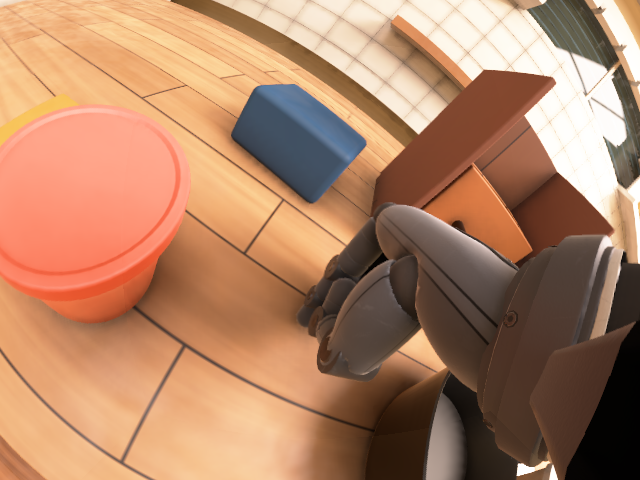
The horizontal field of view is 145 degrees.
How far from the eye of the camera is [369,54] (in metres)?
0.92

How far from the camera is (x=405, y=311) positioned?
8.2 cm

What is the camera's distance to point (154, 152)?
0.311 feet

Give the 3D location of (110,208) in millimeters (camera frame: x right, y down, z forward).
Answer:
(-76, -11, 70)

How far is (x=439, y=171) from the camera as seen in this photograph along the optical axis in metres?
0.22

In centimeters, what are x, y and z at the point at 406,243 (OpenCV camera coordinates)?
(3.3, 0.1, 9.3)

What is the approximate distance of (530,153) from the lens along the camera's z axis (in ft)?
0.95

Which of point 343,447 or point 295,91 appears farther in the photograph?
point 295,91

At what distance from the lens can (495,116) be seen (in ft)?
0.57

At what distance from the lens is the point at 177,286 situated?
0.444ft

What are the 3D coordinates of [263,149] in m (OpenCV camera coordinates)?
(-0.056, -0.090, 0.236)

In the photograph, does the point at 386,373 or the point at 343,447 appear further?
the point at 386,373

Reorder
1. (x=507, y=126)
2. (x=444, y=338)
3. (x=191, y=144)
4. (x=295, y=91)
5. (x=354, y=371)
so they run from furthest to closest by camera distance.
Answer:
(x=295, y=91), (x=191, y=144), (x=507, y=126), (x=354, y=371), (x=444, y=338)

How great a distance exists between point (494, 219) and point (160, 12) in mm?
904

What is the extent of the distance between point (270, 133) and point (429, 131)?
22.8 cm

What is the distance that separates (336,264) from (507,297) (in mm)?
107

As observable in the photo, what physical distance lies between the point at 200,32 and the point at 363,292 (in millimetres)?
691

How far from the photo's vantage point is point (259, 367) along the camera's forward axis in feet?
0.45

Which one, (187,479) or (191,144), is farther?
(191,144)

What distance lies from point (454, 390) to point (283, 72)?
673 millimetres

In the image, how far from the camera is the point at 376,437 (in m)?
0.14

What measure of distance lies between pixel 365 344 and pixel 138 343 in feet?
0.38

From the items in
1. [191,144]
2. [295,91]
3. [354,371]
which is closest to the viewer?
[354,371]
